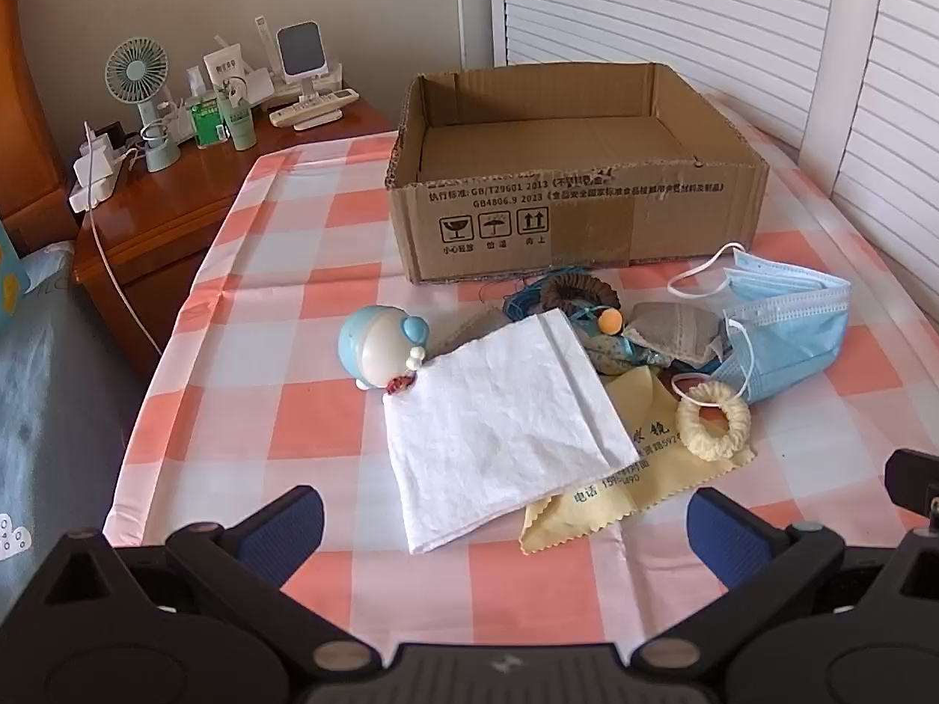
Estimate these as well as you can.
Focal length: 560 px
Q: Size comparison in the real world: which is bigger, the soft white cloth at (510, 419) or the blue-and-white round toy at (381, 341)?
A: soft white cloth
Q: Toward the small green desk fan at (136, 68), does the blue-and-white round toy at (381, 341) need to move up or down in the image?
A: up
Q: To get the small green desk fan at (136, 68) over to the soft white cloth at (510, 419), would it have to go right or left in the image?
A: right
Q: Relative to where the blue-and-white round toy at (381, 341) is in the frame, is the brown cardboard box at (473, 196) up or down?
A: up
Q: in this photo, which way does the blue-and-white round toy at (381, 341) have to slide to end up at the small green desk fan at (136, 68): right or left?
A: left
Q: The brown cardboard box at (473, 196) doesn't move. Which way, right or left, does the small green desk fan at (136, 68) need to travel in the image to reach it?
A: right
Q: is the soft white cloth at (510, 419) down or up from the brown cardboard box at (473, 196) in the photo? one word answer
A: down
